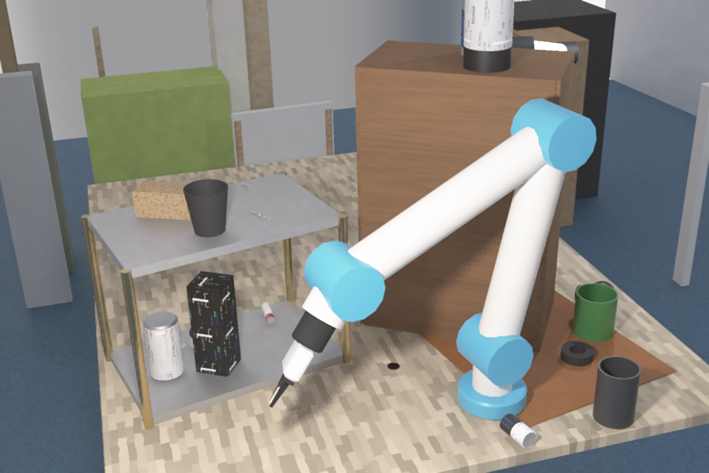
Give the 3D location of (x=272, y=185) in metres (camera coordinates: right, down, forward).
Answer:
(-0.166, -0.102, 1.815)

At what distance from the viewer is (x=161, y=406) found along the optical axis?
165.9 cm

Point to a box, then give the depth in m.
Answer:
[214, 323], 1.693 m

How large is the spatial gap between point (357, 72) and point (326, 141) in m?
2.045

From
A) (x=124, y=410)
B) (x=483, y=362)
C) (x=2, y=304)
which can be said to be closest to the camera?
(x=483, y=362)

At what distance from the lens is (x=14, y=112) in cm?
354.8

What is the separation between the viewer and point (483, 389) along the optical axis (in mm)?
1630

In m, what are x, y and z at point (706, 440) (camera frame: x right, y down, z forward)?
(1.178, 0.681, 3.006)

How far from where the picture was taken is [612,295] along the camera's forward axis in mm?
1866

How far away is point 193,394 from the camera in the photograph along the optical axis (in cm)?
169.2

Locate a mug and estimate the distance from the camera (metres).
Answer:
(594, 312), 1.821 metres

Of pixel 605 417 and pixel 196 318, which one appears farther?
pixel 196 318

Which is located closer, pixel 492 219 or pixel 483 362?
pixel 483 362

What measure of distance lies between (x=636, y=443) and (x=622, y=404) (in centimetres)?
155.4

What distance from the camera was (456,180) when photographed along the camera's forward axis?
145.6 cm

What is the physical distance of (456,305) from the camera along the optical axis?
183.5 centimetres

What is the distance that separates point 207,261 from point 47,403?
140.7 centimetres

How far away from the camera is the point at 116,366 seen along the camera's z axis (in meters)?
1.790

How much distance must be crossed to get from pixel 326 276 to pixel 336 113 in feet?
16.289
